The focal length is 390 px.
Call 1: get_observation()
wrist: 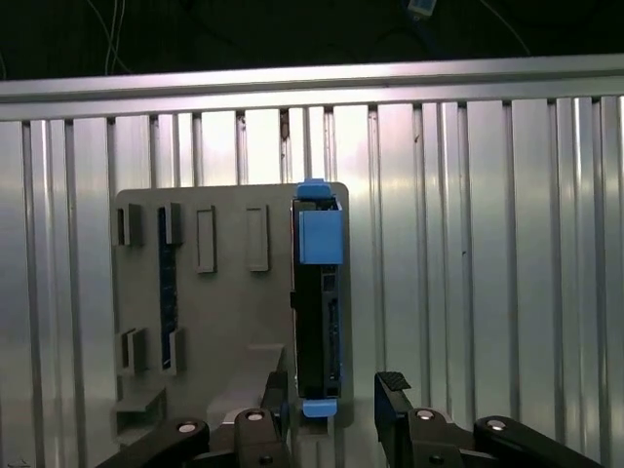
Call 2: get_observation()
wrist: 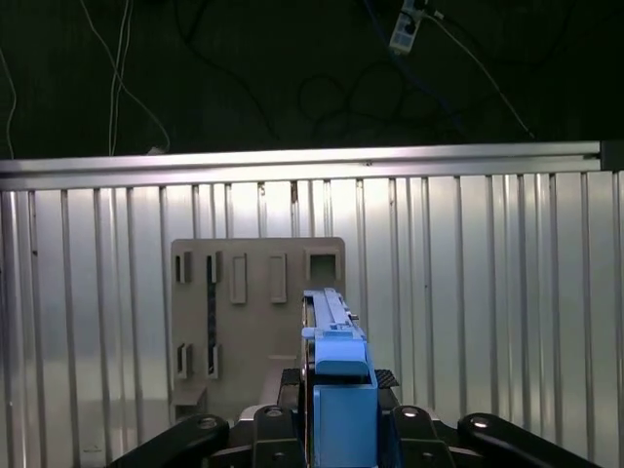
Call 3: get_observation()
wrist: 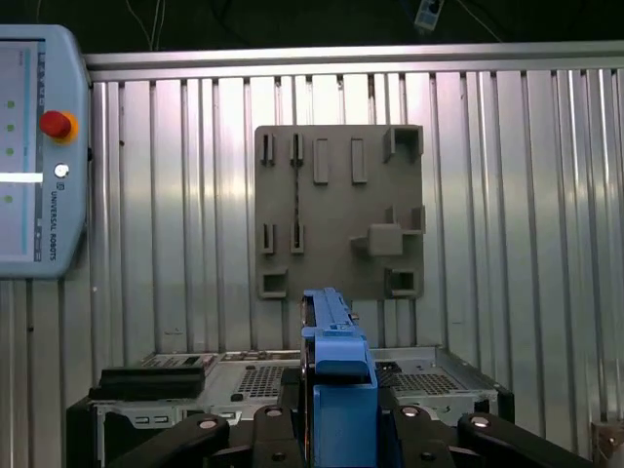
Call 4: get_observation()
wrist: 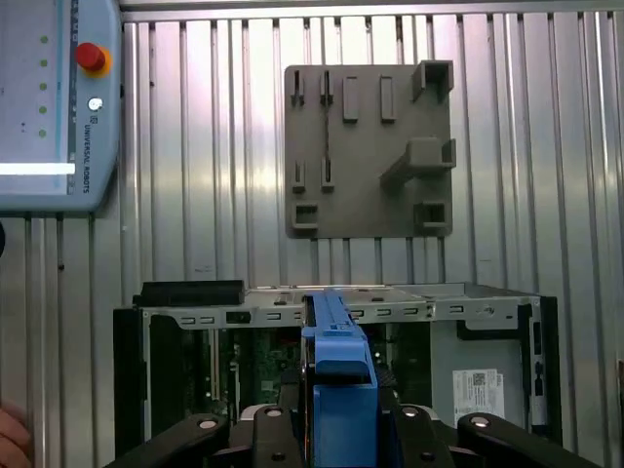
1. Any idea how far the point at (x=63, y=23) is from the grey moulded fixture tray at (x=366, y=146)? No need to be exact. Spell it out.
thirty-nine centimetres
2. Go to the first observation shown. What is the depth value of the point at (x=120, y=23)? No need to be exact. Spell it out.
one hundred twenty centimetres
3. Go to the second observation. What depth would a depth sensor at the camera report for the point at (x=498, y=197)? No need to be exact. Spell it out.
forty-seven centimetres
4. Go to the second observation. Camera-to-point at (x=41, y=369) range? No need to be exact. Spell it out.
forty-seven centimetres
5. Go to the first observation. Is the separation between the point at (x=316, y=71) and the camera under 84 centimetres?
yes
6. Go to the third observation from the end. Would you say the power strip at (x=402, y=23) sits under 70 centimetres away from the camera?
no
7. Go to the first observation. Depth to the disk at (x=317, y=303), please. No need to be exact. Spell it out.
nineteen centimetres
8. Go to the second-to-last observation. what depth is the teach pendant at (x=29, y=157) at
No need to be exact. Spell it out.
forty-five centimetres
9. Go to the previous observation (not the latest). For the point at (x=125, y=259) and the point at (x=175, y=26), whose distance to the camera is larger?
the point at (x=175, y=26)
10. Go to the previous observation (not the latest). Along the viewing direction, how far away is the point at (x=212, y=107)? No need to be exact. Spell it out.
forty-nine centimetres
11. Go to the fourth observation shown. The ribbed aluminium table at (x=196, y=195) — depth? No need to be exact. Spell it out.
forty-nine centimetres
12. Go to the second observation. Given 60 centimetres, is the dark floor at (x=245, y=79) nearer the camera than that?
no
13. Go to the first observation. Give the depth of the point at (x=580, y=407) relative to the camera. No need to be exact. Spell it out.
thirty-five centimetres
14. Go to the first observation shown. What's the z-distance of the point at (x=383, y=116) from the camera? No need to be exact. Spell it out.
thirty-five centimetres
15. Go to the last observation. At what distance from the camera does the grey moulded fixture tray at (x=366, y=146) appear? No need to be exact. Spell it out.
forty-eight centimetres
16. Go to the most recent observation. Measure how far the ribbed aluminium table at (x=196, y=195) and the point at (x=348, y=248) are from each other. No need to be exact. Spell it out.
twenty centimetres
